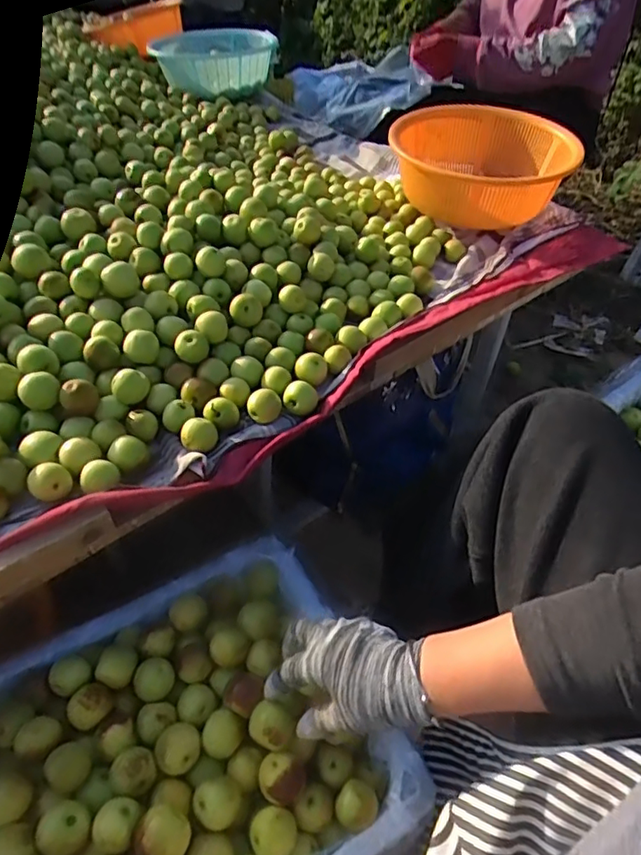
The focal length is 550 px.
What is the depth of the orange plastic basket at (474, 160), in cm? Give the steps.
Endpoints: (389, 146), (583, 146)
Actual span ≈ 30.0 cm
Apparent span = 583 - 389 = 194 px
Distance = focal length · actual span / apparent span = 550 · 30.0 / 194 = 85.1 cm
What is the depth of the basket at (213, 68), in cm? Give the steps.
Endpoints: (147, 53), (276, 53)
Actual span ≈ 27.8 cm
Apparent span = 276 - 147 = 129 px
Distance = focal length · actual span / apparent span = 550 · 27.8 / 129 = 118.5 cm
